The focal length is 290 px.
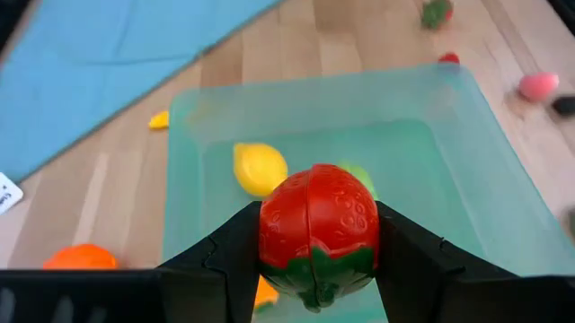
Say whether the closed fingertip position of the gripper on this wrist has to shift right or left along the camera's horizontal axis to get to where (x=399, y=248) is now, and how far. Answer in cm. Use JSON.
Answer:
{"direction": "right", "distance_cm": 1.9}

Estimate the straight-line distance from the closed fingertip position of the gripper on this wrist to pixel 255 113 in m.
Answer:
0.179

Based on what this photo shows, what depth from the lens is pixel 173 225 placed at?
0.201 meters

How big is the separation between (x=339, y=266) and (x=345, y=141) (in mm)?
221

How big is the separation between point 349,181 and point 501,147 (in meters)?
0.270

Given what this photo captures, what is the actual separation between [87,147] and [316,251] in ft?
0.974

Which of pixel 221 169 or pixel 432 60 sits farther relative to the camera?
pixel 432 60

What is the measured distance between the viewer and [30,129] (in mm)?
293

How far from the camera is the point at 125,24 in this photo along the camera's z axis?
0.367 m

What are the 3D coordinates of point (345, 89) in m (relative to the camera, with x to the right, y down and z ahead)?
(0.048, -0.066, 0.255)

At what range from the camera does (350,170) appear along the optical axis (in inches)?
9.54

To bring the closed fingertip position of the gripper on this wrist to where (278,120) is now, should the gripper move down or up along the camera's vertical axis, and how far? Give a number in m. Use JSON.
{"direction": "up", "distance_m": 0.061}

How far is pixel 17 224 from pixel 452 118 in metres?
0.401

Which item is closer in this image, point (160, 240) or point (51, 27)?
point (160, 240)

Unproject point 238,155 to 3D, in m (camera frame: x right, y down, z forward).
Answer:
(-0.044, -0.008, 0.247)

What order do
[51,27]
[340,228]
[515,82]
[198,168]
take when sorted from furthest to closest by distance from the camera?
[51,27] → [515,82] → [198,168] → [340,228]

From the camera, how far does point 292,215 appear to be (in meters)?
0.085

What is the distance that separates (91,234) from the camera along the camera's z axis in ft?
0.803

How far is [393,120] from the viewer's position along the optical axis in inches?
11.93

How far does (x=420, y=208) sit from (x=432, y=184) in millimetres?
29

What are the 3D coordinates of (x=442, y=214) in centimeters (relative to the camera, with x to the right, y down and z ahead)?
(13.5, 4.5, 25.6)

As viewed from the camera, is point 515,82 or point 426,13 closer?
point 515,82

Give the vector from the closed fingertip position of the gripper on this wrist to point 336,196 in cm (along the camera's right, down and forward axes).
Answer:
(0.4, -1.0, -2.3)

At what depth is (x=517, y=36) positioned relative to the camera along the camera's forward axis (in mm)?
369

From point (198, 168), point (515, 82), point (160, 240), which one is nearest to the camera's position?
point (160, 240)

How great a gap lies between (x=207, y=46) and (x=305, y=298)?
33.6cm

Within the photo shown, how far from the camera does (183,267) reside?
2.34 inches
